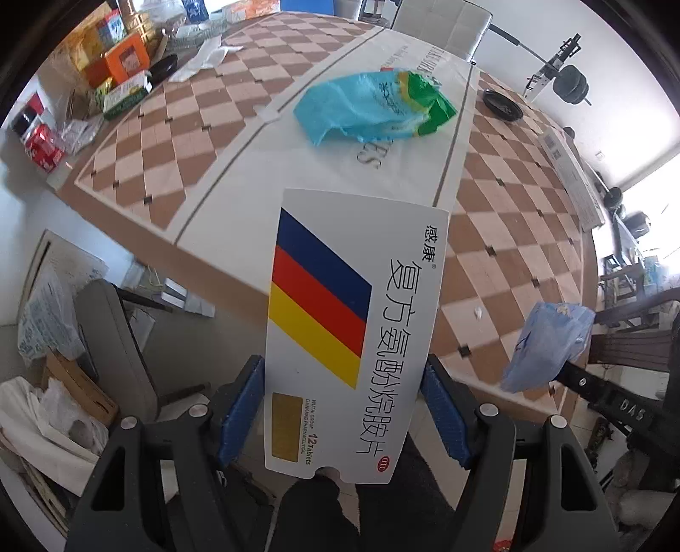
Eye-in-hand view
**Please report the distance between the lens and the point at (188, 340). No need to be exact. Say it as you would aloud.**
thirty-six inches

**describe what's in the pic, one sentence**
A gripper holds a box with Chinese text in front of a table with a brown checkered pattern, with assorted packages in the table's far left corner and a cluttered room around it.

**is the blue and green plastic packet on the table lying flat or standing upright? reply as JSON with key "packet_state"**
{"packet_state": "lying flat"}

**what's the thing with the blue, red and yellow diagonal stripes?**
a white medicine box

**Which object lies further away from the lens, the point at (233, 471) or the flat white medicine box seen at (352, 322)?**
the point at (233, 471)

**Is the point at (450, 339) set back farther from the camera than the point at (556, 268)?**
no

